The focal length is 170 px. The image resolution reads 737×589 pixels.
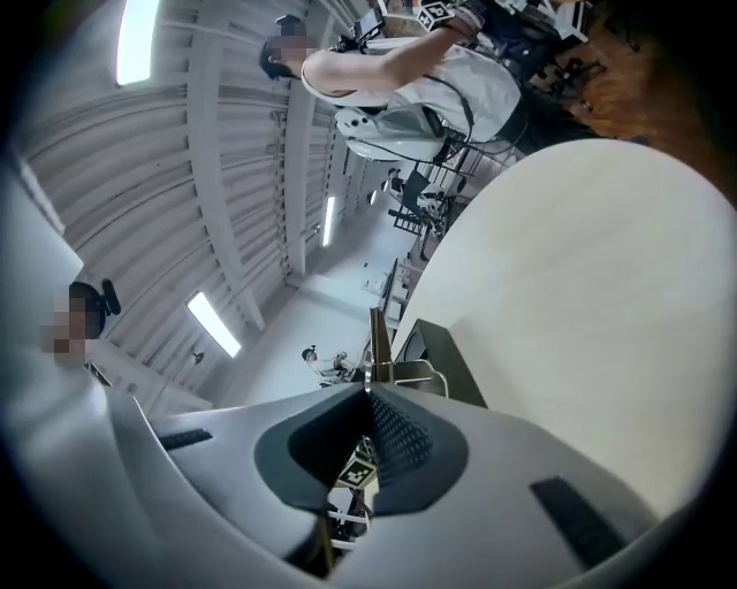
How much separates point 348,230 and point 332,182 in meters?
1.65

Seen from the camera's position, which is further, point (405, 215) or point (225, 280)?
point (405, 215)

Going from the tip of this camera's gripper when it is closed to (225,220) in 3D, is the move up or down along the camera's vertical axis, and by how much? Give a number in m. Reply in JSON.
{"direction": "up", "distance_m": 0.808}

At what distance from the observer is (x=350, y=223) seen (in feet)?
18.42

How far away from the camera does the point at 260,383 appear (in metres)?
2.44

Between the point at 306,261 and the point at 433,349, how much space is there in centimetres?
450.2

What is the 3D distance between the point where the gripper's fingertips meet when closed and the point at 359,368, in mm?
2589

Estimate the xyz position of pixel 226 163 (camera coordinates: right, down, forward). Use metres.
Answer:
(-1.576, -1.428, 1.356)

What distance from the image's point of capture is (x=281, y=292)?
3745 millimetres

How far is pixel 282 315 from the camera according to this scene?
340.4 centimetres

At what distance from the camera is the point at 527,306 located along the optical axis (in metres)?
0.18

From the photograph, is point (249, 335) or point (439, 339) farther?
point (249, 335)

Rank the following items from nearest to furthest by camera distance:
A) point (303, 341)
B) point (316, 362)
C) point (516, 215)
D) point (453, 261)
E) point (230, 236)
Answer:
point (516, 215), point (453, 261), point (230, 236), point (316, 362), point (303, 341)

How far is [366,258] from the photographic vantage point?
16.660 feet

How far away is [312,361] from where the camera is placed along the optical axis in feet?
8.19

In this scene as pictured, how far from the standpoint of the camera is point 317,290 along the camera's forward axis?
383.3 cm

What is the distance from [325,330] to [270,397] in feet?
5.32

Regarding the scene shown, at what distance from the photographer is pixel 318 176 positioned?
346.1 cm

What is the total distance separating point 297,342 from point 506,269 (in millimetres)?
3452

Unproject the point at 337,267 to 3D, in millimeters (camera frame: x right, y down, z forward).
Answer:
(-780, -638, 4600)

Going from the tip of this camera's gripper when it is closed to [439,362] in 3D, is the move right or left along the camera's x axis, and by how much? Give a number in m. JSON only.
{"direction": "right", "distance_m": 0.121}

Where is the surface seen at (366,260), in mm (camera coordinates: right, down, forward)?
(-8, -900, 5042)

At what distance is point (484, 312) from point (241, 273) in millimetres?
2582

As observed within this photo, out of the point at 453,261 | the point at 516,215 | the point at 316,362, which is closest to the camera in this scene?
the point at 516,215

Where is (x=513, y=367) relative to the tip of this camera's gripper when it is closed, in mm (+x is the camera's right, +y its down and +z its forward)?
(192, 44, 65)

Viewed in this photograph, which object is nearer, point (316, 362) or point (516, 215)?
point (516, 215)

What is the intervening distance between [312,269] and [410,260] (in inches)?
119.83
